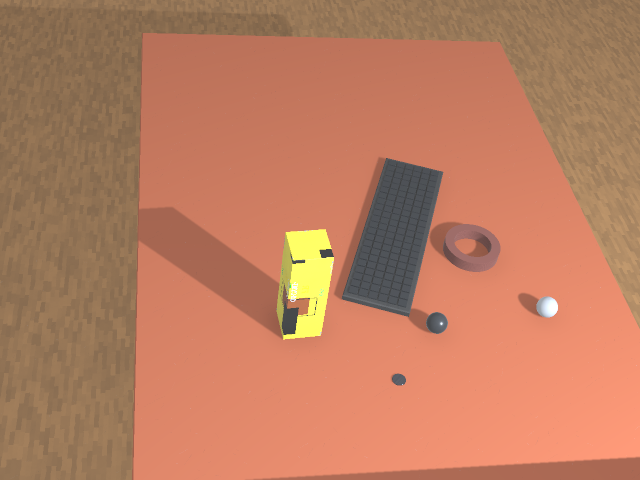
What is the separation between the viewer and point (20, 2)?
354.1 cm

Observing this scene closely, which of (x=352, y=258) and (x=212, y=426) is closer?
(x=212, y=426)

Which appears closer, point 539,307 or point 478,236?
point 539,307

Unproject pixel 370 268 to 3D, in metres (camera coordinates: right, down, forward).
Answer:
(0.098, 0.055, 1.724)

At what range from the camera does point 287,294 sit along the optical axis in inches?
59.90

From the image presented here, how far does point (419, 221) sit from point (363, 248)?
0.494ft

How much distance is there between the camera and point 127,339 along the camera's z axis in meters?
2.410

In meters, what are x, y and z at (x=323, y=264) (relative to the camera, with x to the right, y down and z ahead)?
(0.006, 0.041, 1.474)

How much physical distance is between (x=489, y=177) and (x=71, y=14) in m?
2.182

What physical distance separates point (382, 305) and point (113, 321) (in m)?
1.048

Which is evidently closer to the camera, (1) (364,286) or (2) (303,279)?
(2) (303,279)

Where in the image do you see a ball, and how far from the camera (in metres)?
(547,307), 1.676 metres

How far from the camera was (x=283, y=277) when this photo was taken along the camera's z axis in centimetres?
154.6

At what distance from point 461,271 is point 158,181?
651 mm

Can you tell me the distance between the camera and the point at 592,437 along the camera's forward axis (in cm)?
151.6

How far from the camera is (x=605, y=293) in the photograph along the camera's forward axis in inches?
69.54

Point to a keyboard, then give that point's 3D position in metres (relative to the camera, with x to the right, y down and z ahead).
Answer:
(394,238), at (0.150, -0.003, 1.792)

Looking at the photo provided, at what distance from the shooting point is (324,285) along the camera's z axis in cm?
151.3

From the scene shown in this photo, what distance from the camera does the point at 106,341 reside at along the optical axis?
239.7 cm
